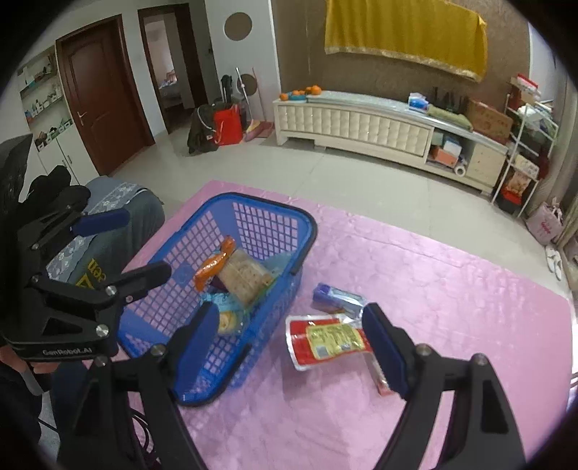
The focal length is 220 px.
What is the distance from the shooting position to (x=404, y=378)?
0.06 m

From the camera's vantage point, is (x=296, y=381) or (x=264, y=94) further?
(x=264, y=94)

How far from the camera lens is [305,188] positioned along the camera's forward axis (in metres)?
1.16

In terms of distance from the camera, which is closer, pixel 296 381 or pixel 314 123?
pixel 296 381

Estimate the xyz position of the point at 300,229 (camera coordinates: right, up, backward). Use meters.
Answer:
(0.013, 0.021, -0.268)

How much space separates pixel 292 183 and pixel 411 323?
1049mm

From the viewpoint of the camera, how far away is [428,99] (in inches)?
39.49

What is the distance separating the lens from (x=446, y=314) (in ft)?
0.88

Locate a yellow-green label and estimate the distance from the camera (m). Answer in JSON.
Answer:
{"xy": [327, 340], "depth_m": 0.254}

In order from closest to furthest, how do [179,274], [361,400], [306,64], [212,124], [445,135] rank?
1. [361,400]
2. [179,274]
3. [445,135]
4. [306,64]
5. [212,124]

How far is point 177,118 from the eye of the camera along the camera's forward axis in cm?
261.0

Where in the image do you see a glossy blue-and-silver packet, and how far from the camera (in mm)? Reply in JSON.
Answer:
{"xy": [338, 298], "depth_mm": 292}

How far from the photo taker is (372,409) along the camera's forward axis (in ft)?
0.67

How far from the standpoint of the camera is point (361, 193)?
109.3 centimetres

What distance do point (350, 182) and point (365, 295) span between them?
97.9cm

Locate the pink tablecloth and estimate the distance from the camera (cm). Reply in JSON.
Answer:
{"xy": [434, 289], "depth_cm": 29.9}

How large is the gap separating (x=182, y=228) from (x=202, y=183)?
119.7 cm

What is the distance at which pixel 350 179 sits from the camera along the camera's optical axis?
1.18 m

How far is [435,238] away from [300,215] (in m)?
0.91

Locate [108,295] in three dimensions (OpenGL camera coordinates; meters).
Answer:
(-0.094, -0.026, -0.084)
